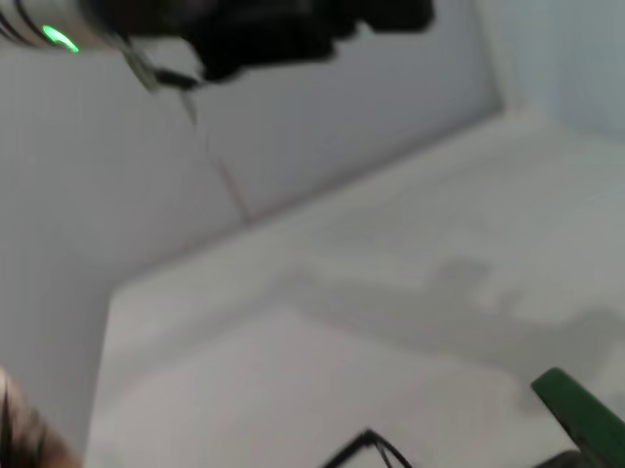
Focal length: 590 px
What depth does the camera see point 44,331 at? Roughly 29.8 inches
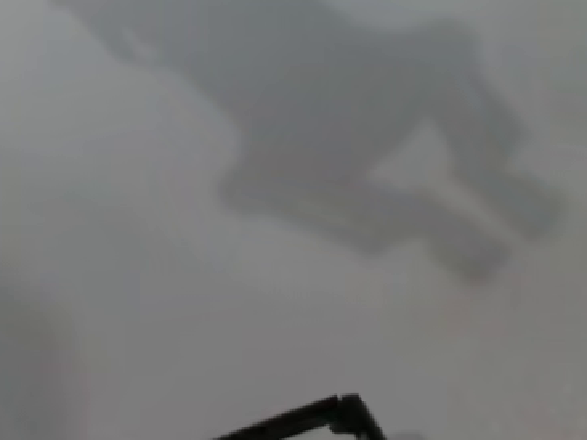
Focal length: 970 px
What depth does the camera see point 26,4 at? Roughly 14.6 inches
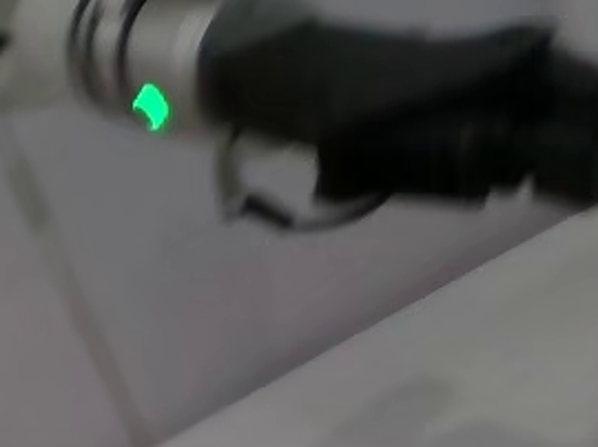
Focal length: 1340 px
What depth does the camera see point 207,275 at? Roughly 35.7 inches
